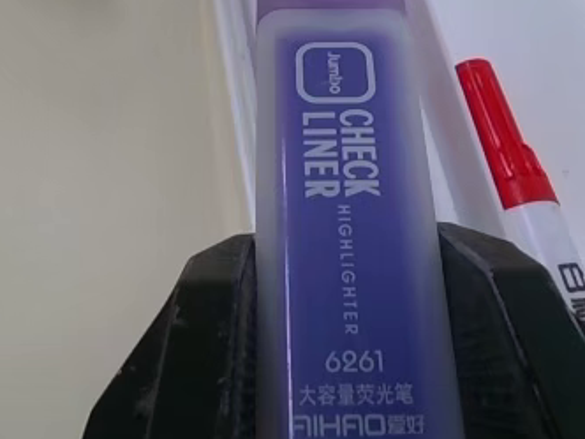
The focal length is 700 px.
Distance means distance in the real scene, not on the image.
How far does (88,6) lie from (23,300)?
0.067 meters

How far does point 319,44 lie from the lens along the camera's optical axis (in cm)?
9.9

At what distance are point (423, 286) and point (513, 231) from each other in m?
0.056

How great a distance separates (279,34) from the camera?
0.101 metres

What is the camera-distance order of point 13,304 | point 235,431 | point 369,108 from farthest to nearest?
point 13,304, point 369,108, point 235,431

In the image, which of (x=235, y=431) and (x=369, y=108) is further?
(x=369, y=108)

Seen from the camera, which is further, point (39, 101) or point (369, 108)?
point (39, 101)

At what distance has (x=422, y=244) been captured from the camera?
8.8cm

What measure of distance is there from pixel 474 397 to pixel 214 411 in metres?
0.030

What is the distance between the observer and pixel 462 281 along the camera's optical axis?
0.272ft

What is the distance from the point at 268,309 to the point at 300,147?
0.022 m

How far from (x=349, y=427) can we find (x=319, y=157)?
34 millimetres

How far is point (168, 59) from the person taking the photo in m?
0.148

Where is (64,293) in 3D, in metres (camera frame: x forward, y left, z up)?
(0.127, 0.042, -0.013)

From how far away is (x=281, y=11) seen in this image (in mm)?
104

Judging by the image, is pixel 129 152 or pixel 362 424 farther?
pixel 129 152

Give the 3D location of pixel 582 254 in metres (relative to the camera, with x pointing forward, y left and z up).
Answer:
(0.142, -0.059, -0.007)

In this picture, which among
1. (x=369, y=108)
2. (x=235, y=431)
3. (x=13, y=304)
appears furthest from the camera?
(x=13, y=304)

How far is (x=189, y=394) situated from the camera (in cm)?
6.5

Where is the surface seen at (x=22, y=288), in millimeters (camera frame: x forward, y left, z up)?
(127, 49, -13)

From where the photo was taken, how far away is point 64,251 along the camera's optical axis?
130 mm

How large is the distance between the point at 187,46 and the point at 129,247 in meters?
0.047

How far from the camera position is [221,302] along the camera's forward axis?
0.076 meters
